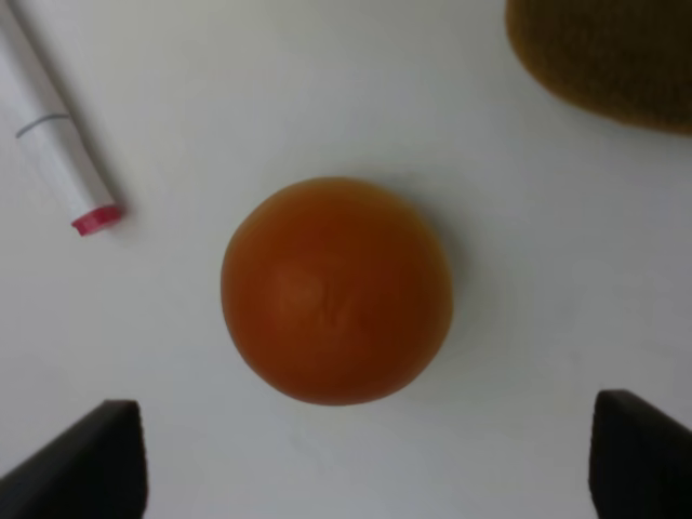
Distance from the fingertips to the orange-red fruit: 47 millimetres.
